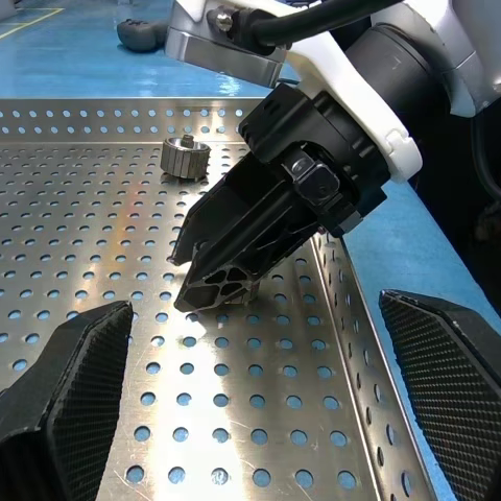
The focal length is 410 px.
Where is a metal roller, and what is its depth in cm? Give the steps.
Position in the image: (186, 156)
Edge pixels: (162, 153), (208, 159)
Apparent size = sqrt((208 - 162)^2 + (159 - 153)^2) = 46 px
Physical size ≈ 3.5 cm
Depth = focal length * physical size / apparent size = 410 * 3.5 / 46 = 31.2 cm
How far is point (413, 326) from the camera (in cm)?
8.9
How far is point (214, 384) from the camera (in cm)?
18.5
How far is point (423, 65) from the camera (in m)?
0.150
